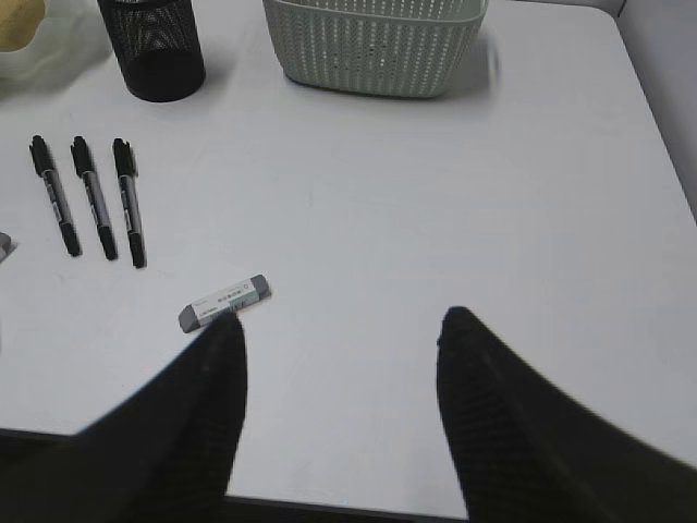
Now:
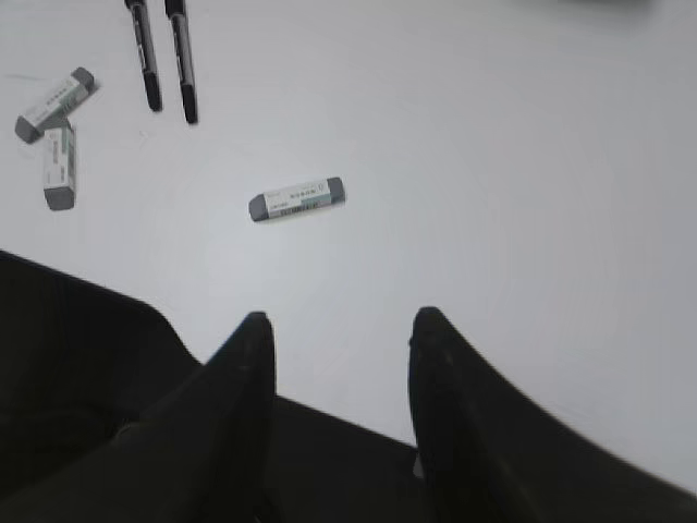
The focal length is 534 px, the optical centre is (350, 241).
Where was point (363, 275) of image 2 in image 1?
[301, 358]
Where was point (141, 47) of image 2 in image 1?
[54, 202]
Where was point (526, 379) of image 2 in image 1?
hidden
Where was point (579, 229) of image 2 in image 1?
[485, 275]
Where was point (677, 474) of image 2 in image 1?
hidden
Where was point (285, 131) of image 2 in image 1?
[204, 246]
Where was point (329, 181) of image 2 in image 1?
[252, 279]
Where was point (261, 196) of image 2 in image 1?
[190, 307]
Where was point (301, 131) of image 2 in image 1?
[218, 244]
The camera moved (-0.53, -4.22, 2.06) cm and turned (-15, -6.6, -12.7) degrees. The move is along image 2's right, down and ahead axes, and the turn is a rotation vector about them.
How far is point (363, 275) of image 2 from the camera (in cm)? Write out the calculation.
Match in image 1: (301, 358)
Lens distortion: small
Without the rotation = (301, 358) rotated by (15, 6.6, 12.7) degrees = (354, 211)
Parallax in y = 211 - 275 = -64 px
Pixels from centre = 211 - 241 = -30 px
Depth = (focal length × move down - pixels from centre × move ahead) / parallax = (534 × (-4.22) - (-30) × 2.06) / (-64) = (-2253.48 - (-61.8)) / (-64) = -2191.68 / (-64) = 34.2 cm
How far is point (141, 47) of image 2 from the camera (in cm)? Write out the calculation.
Match in image 1: (54, 202)
Lens distortion: small
Without the rotation = (54, 202) rotated by (15, 6.6, 12.7) degrees = (144, 2)
Parallax in y = 2 - 47 = -45 px
Pixels from centre = 2 - 241 = -239 px
Depth = (focal length × move down - pixels from centre × move ahead) / parallax = (534 × (-4.22) - (-239) × 2.06) / (-45) = (-2253.48 - (-492.34)) / (-45) = -1761.14 / (-45) = 39.1 cm
